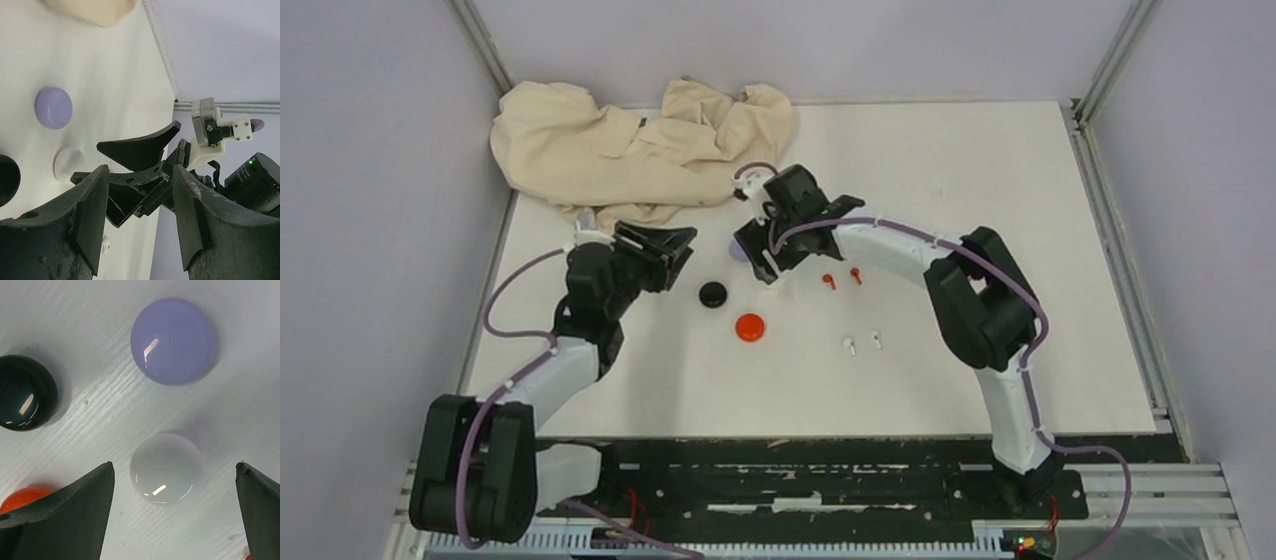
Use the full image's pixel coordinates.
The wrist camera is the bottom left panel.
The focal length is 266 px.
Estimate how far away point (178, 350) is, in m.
0.151
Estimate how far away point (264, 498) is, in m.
0.102
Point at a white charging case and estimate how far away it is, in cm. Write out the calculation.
Position in the image: (166, 468)
Edges: (136, 491), (195, 445)
Apparent size = sqrt((195 - 136)^2 + (491 - 445)^2) = 75 px
True size: about 5.2 cm
Distance = focal length * true size / apparent size = 266 * 5.2 / 75 = 18.4 cm
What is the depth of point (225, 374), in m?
0.168
